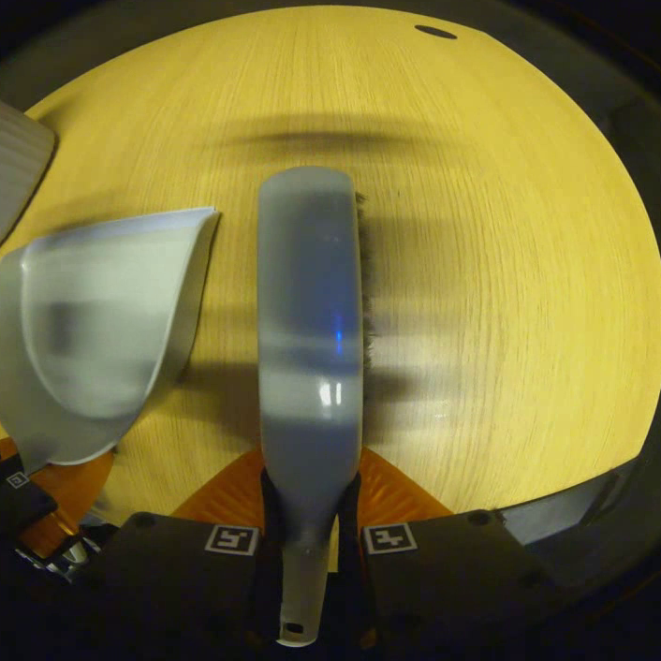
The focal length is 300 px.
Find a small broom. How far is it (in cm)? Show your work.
Position in the image: (307, 315)
Edge pixels: (259, 407), (362, 407)
Size in pixels = 362 − 259 = 103 px
True size ≈ 3.5 cm
Distance from the camera = focal length × true size / size in pixels = 300 × 3.5 / 103 = 10.2 cm
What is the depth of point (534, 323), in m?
0.125
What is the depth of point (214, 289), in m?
0.143
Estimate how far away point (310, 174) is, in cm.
9.2
